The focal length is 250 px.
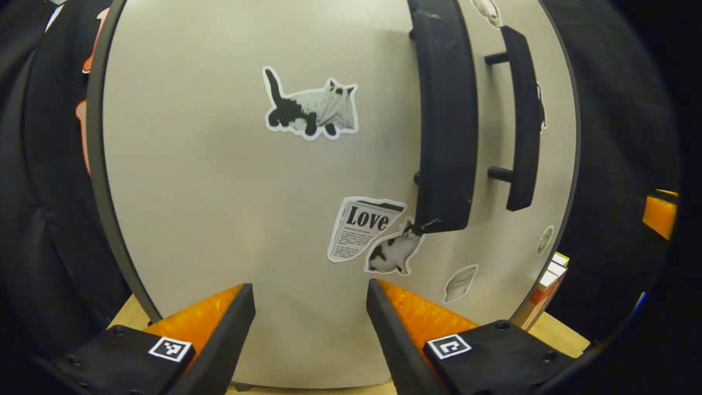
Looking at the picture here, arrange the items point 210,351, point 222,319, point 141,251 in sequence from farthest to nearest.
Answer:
1. point 141,251
2. point 222,319
3. point 210,351

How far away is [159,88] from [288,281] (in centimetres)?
18.7

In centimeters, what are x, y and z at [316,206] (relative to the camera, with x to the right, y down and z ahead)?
(-2.3, 0.7, 16.2)

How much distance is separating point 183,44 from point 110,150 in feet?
0.34

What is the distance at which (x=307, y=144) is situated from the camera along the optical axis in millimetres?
147

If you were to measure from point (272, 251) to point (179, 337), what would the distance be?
9.8cm

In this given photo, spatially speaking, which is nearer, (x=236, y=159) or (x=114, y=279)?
(x=236, y=159)

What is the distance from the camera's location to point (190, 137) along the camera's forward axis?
0.13 meters

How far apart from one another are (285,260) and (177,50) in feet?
0.62

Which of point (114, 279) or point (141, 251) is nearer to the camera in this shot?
point (141, 251)

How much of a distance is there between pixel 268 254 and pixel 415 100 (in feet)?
0.53

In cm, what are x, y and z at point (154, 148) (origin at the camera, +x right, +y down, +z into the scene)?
(-13.0, -3.5, 12.3)

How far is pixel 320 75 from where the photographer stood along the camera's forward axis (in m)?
0.13

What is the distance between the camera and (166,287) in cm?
15.7

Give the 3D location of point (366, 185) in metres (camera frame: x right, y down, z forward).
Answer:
(0.010, -0.009, 0.165)

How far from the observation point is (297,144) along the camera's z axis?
0.14 m

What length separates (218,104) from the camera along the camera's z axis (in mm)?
125

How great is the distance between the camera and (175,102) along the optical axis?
0.12 metres

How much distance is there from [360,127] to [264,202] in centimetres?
8.4

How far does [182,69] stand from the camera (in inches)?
4.32

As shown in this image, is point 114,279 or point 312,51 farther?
point 114,279

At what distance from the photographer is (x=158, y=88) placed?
109 mm

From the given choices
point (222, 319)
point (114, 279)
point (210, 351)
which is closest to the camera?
point (210, 351)
